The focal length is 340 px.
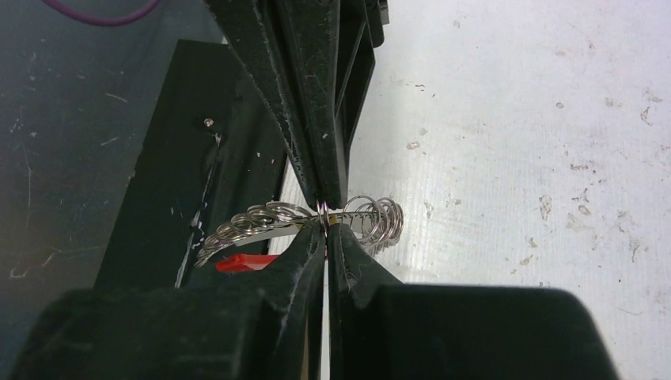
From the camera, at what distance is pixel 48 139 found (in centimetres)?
32.2

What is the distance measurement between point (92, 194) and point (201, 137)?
0.108 meters

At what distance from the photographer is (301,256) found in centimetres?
10.2

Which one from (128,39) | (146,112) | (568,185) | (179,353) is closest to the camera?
(179,353)

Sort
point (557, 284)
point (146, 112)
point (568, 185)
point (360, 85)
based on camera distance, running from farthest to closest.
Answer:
point (146, 112) > point (568, 185) > point (557, 284) > point (360, 85)

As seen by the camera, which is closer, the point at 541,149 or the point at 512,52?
the point at 541,149

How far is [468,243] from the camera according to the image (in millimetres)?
284

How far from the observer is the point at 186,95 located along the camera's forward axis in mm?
329

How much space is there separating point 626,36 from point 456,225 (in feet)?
0.868

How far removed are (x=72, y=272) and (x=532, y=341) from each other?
35.3 centimetres

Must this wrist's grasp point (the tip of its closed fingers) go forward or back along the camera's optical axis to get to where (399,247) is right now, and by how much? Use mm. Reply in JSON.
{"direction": "forward", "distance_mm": 136}

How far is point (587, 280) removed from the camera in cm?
27.4

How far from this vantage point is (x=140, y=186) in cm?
30.6

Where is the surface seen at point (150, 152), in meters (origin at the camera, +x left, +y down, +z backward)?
(0.168, -0.034, -0.315)

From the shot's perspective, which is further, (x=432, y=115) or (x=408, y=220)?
(x=432, y=115)

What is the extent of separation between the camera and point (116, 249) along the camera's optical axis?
29.1 cm

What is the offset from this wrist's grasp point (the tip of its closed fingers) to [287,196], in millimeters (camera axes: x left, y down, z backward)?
(37, -12, -152)

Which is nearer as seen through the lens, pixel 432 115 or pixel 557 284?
pixel 557 284

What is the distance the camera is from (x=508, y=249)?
0.282 meters

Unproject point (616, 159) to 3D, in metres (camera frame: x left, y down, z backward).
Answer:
(-0.252, -0.026, -0.301)

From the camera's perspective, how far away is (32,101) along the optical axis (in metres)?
0.334

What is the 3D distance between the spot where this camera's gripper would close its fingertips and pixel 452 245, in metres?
0.171

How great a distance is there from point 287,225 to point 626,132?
1.092 ft

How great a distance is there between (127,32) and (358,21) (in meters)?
0.324

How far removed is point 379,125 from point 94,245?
0.889 ft

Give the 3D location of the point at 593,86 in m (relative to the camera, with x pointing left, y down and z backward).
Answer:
(-0.247, -0.097, -0.323)

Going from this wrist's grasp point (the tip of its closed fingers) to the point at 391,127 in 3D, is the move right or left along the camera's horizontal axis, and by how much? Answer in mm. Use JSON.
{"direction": "right", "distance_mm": 56}
